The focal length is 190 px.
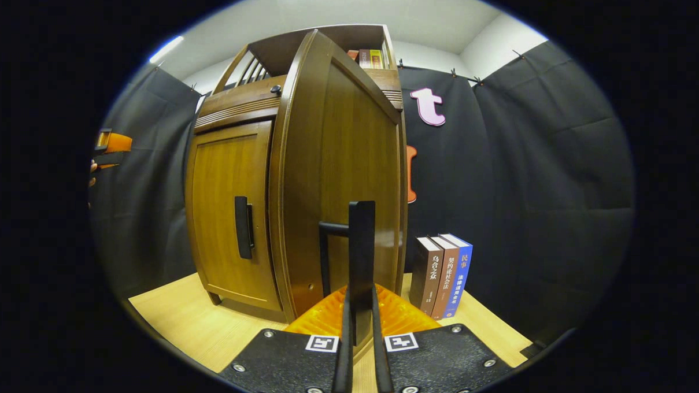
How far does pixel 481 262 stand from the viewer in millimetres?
779

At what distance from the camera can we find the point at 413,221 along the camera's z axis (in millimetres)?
879

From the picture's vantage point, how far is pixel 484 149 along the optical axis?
819 millimetres

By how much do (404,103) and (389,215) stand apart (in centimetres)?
90.1

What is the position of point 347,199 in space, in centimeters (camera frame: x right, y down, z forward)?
(-0.2, 0.4, 22.2)

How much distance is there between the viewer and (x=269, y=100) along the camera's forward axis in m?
0.36

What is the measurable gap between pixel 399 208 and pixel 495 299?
96.1 cm

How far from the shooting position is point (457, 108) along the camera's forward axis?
34.07 inches

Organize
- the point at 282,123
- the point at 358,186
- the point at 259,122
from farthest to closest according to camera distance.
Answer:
the point at 259,122 → the point at 358,186 → the point at 282,123

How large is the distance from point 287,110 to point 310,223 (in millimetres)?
121

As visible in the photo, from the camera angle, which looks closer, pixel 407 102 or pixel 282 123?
pixel 282 123

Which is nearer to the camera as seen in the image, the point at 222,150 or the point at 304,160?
the point at 304,160

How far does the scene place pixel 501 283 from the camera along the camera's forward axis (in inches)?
24.72

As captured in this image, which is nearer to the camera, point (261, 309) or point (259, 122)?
point (259, 122)

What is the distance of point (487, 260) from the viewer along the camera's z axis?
77.3 centimetres

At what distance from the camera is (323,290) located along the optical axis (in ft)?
0.58

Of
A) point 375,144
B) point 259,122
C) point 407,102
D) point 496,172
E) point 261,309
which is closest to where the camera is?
point 375,144

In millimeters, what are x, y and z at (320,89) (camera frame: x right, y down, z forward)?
(-34, -136, 174)

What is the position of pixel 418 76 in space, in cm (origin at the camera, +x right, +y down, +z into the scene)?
(44.5, -89.9, 91.4)

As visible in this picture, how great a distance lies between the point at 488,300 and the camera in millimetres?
666

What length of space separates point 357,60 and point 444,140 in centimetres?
64.4

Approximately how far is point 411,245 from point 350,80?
863mm

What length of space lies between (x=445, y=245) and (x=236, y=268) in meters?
0.55
